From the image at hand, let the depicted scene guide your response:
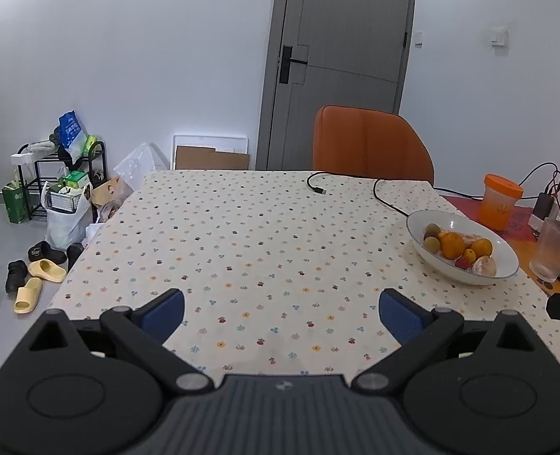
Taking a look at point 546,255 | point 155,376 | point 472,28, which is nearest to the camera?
point 155,376

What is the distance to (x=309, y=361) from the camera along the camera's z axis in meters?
0.262

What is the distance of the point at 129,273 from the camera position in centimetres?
33.6

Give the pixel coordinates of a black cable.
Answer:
(389, 205)

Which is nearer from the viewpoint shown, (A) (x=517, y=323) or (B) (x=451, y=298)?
(A) (x=517, y=323)

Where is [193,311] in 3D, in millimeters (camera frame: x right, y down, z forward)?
(-89, 87, 301)

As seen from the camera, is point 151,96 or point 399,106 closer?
point 151,96

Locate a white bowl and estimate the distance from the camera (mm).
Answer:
(418, 220), 485 mm

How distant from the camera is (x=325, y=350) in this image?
0.274 meters

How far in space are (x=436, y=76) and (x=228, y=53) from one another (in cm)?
118.5

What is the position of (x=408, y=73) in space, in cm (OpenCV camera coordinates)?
(81.9, -98.0, 166.5)

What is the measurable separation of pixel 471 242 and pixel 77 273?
586 millimetres

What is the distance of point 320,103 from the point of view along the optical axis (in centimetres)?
176.4

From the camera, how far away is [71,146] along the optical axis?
57.57 inches

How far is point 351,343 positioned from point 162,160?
5.870 ft

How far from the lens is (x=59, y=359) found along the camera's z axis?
0.187 ft

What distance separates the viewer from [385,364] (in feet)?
0.219

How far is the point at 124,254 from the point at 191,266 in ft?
0.312

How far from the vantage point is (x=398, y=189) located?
690 millimetres
